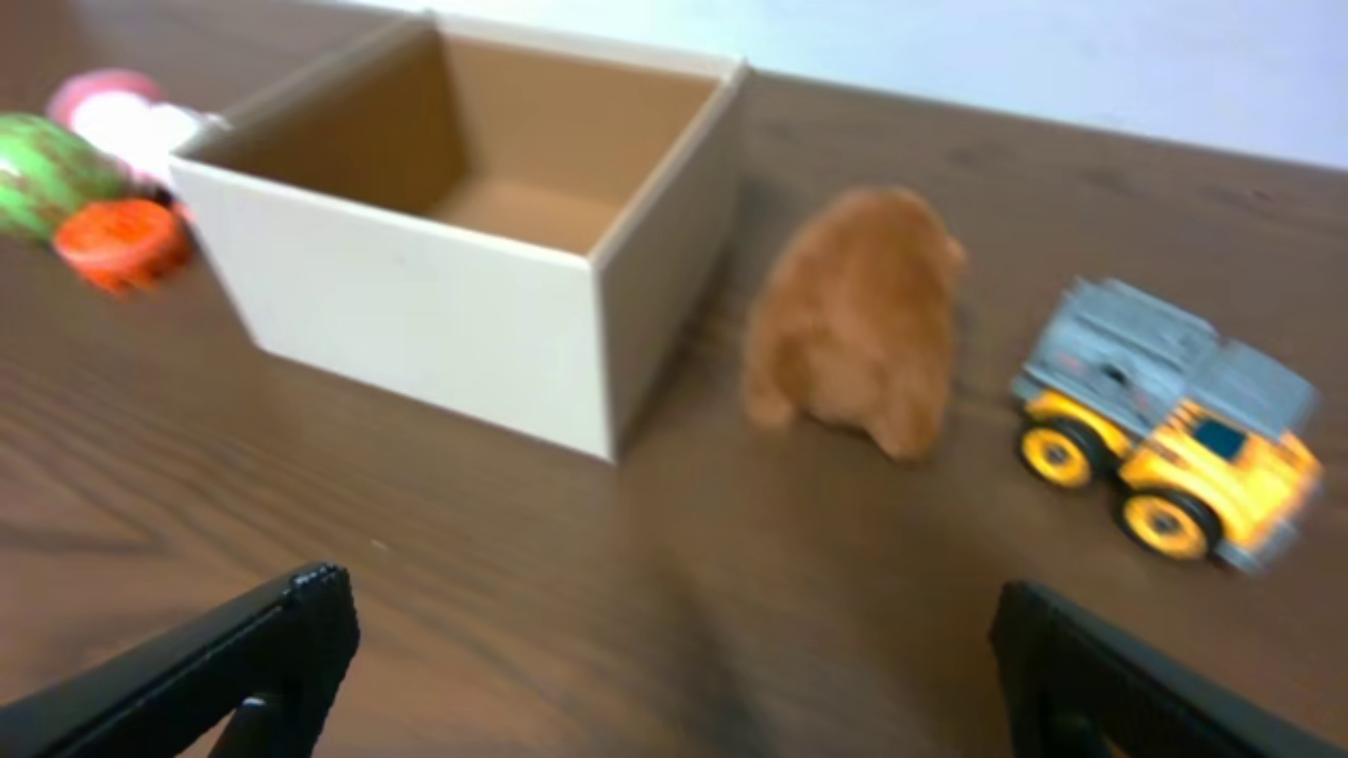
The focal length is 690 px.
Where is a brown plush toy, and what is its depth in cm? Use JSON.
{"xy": [849, 348], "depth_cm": 25.7}
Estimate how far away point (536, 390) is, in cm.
27.0
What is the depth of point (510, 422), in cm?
29.5
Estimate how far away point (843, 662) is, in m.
0.233
